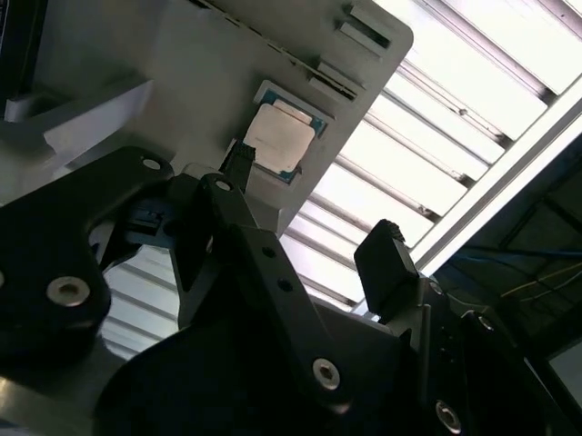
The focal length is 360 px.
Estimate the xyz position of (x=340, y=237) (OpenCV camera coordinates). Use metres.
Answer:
(0.045, 0.020, 0.322)

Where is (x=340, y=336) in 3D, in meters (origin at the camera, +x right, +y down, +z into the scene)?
(0.012, 0.029, 0.085)

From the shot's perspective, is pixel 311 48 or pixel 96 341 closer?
pixel 96 341

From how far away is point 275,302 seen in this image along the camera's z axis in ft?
0.241

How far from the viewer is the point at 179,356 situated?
0.065 m

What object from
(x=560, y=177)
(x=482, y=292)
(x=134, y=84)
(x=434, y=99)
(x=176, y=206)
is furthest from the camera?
(x=482, y=292)

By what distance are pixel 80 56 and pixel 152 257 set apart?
0.580 feet

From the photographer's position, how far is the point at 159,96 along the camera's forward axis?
0.840 feet

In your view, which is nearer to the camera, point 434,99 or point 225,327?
point 225,327

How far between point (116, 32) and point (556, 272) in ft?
5.162

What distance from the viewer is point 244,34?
0.770ft

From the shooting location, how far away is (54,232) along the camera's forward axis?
0.229 feet

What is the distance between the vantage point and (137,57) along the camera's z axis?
0.798ft

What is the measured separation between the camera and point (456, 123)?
0.879 feet

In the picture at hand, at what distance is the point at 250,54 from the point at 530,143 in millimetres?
218

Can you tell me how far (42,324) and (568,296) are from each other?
1768 mm

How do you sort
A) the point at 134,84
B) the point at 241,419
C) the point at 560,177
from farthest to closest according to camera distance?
the point at 560,177, the point at 134,84, the point at 241,419

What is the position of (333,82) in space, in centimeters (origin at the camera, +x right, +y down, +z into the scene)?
(2.7, -8.3, 22.3)

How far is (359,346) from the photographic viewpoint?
8.5 centimetres

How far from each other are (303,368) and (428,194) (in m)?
0.265

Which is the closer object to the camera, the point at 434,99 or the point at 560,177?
the point at 434,99

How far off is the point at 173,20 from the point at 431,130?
0.197 metres

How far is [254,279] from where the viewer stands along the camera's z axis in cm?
8.0
